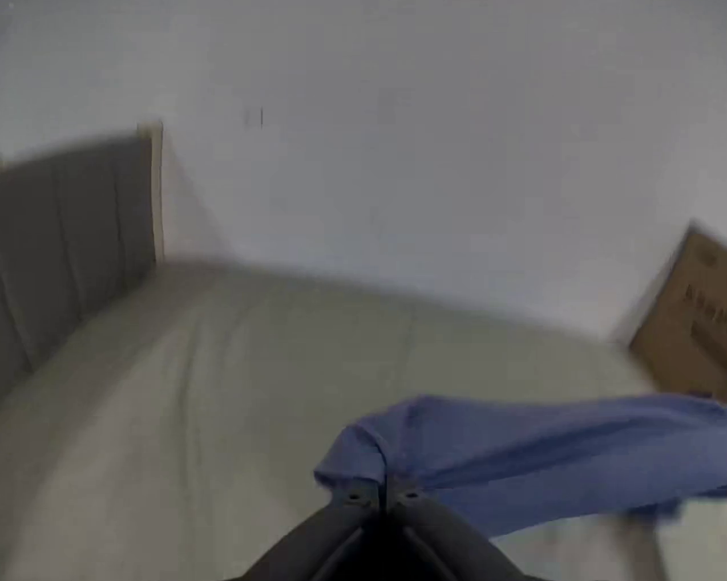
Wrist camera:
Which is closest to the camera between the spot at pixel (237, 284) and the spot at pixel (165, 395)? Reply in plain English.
Closer: the spot at pixel (165, 395)
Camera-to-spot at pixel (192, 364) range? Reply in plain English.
Somewhere near 380 millimeters.
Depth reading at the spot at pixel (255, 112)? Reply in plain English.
Looks like 683 millimeters.
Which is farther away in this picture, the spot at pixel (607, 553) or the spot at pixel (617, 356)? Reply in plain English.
That's the spot at pixel (617, 356).
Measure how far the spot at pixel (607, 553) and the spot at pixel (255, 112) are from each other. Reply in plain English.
My estimate is 1008 millimeters.
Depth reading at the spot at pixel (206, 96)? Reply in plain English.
Depth: 661 millimeters.
